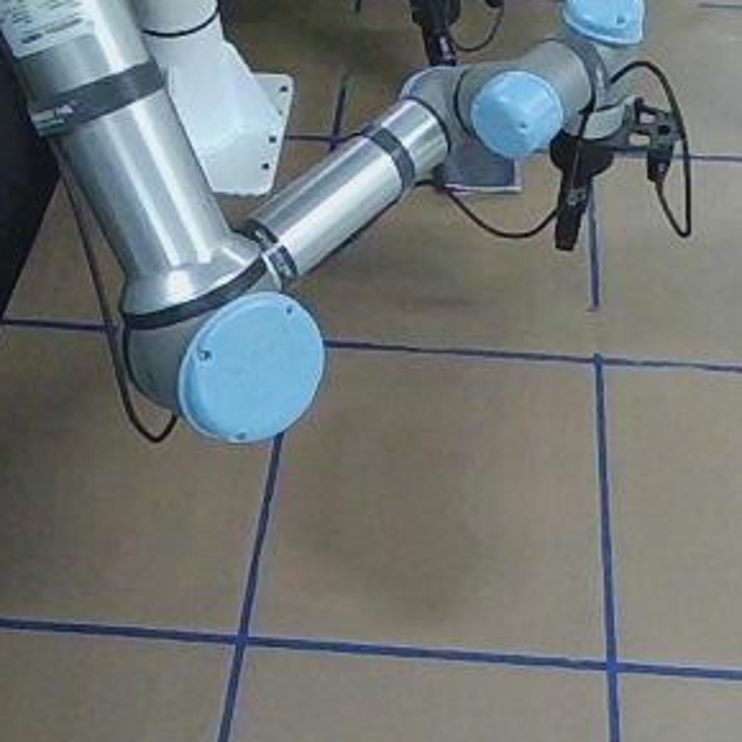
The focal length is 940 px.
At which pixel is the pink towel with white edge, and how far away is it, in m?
(469, 165), 1.428 m
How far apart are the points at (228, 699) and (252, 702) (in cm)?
2.4
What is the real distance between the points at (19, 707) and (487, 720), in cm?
48.6
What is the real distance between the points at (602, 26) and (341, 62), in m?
0.799
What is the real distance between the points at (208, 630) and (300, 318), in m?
0.475
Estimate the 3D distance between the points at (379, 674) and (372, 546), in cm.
14.8
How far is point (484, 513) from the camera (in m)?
1.112
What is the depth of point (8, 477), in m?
1.131
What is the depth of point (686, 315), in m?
1.279
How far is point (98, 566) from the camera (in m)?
1.070
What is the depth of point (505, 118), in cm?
86.4
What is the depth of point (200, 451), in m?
1.153
